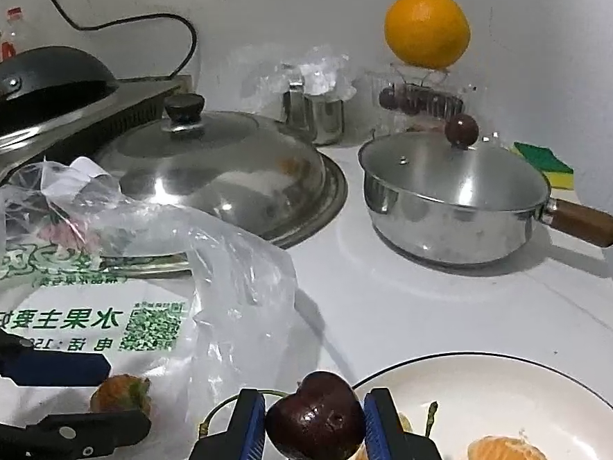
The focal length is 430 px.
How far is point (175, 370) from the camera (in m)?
0.24
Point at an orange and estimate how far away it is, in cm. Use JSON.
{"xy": [426, 30], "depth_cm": 36.6}
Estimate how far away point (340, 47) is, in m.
0.55
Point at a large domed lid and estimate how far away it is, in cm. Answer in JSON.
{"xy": [216, 166], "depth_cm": 36.2}
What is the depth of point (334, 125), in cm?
54.0
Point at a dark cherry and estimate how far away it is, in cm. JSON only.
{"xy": [315, 421], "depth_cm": 11.1}
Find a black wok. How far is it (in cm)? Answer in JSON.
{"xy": [41, 91], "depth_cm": 47.6}
